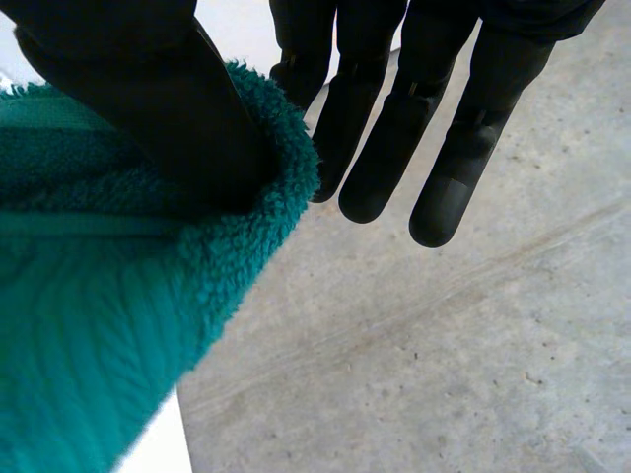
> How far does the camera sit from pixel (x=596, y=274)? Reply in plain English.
From where the picture was taken, pixel (x=596, y=274) is about 24.4 inches away.
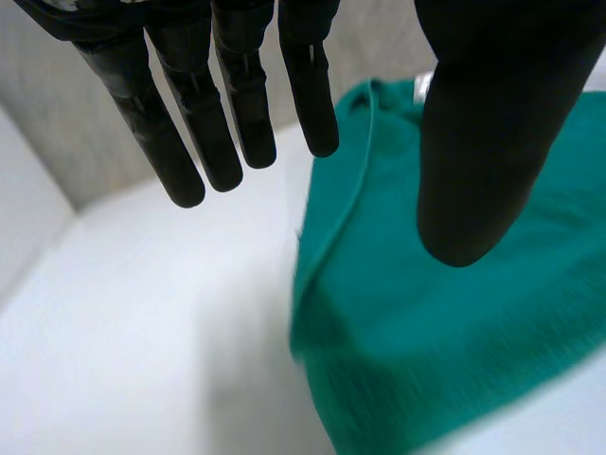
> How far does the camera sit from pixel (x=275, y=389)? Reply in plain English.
From where the picture was taken, pixel (x=275, y=389) is about 8.3 inches away.
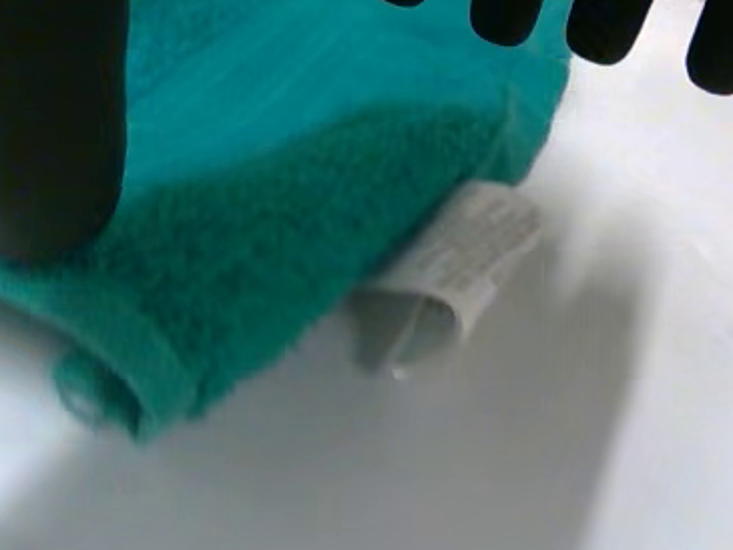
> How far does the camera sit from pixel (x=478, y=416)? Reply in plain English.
From where the picture was taken, pixel (x=478, y=416) is about 6.2 inches away.
